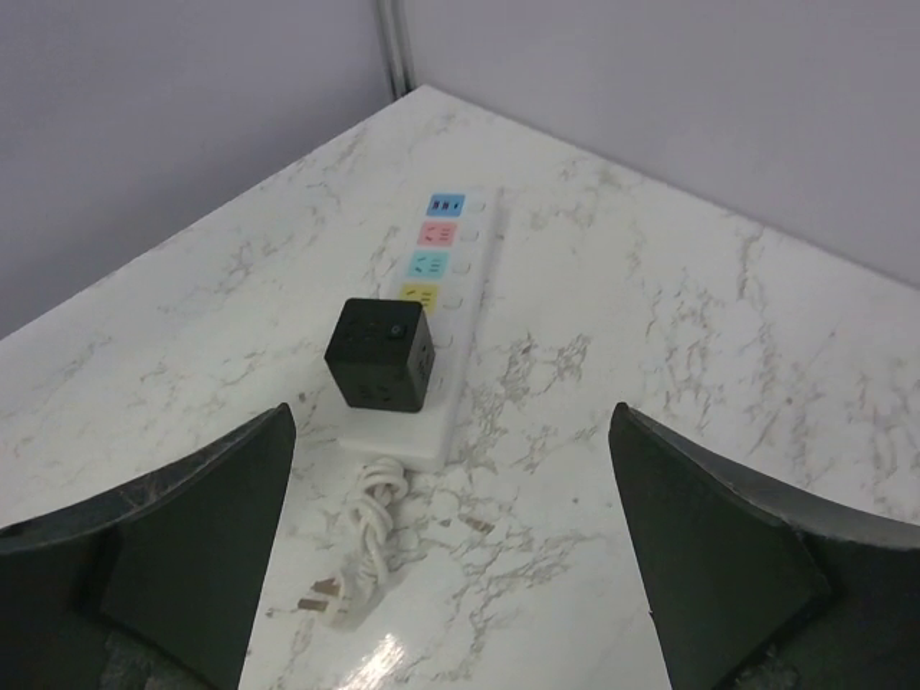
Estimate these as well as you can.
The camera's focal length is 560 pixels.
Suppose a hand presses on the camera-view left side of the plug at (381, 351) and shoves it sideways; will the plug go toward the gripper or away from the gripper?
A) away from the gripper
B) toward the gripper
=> B) toward the gripper
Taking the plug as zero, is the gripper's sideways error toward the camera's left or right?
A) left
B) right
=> B) right
